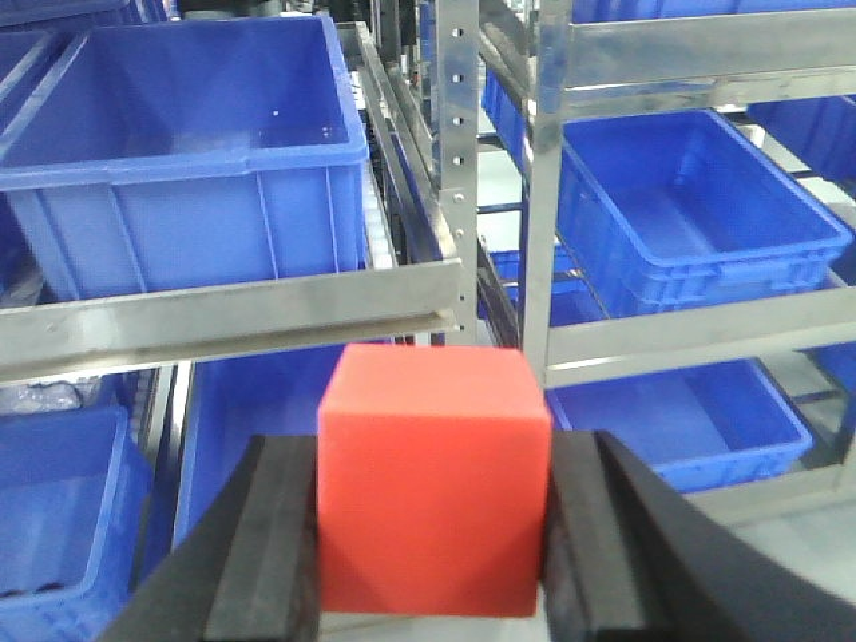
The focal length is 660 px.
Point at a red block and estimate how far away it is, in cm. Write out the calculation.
Pixel: (435, 434)
Edges: (429, 615), (437, 348)
Span in the image = √((437 - 429)² + (615 - 348)²) = 267 px
Physical span ≈ 4.6 cm
Distance from the camera = focal length × physical span / span in the image = 660 × 4.6 / 267 = 11.4 cm
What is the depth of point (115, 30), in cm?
98.2
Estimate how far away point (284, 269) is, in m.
0.748
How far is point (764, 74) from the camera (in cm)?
75.8
